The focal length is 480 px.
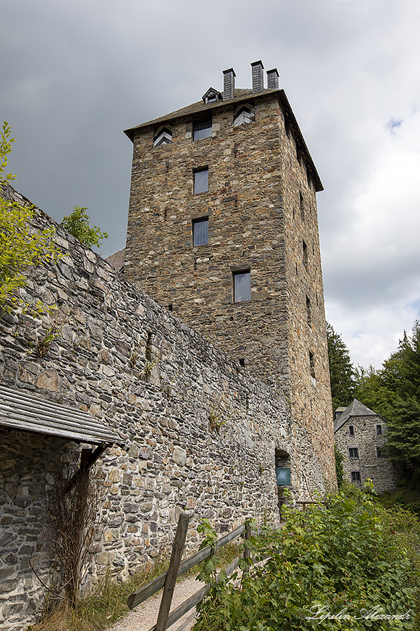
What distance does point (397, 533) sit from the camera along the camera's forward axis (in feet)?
24.7

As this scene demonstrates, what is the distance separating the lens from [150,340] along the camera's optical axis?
7.02 m

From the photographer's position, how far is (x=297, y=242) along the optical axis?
1505 centimetres

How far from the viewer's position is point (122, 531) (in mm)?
5664

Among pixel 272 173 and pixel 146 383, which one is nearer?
pixel 146 383

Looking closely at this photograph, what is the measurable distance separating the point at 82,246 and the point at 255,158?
1004 cm

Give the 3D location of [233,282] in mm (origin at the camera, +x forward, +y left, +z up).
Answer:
(13734, -674, 955)

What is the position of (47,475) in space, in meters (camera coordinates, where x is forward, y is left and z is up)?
(4.62, 1.57, -1.54)

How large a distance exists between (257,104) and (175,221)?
15.0 feet

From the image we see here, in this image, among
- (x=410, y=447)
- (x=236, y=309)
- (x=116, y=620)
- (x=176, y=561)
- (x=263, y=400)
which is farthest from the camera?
(x=410, y=447)

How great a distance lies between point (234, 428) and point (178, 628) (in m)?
4.89

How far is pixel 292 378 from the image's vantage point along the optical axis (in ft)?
41.9

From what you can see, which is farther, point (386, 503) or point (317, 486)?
point (386, 503)

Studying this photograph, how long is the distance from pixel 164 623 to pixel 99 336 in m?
3.21

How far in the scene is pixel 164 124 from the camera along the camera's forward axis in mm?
16453

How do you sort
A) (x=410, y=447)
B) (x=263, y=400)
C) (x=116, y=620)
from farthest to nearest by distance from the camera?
(x=410, y=447)
(x=263, y=400)
(x=116, y=620)

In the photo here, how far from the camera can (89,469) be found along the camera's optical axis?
507 centimetres

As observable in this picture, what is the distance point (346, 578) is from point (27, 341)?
4.01m

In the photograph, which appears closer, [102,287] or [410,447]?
[102,287]

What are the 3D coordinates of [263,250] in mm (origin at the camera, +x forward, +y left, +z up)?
(13648, -1529, 1849)

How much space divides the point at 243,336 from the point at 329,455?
19.7 feet

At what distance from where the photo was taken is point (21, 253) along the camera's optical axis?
14.8 ft

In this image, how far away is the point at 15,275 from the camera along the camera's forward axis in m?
4.64
